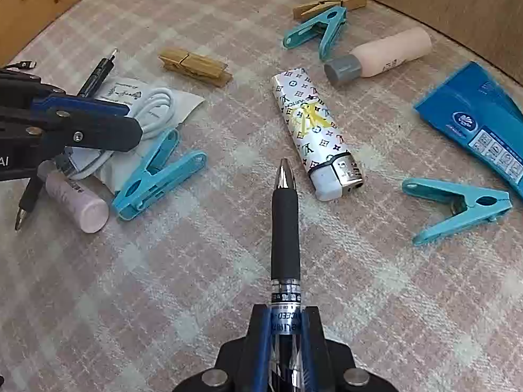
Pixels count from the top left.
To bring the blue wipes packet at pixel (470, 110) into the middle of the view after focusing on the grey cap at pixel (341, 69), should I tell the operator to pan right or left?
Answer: right
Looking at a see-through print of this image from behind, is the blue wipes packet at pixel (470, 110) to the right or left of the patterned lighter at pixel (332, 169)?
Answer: left
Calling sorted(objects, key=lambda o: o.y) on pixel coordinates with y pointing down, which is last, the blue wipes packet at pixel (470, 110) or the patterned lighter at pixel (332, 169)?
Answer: the patterned lighter
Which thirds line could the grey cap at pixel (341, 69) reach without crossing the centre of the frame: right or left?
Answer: right
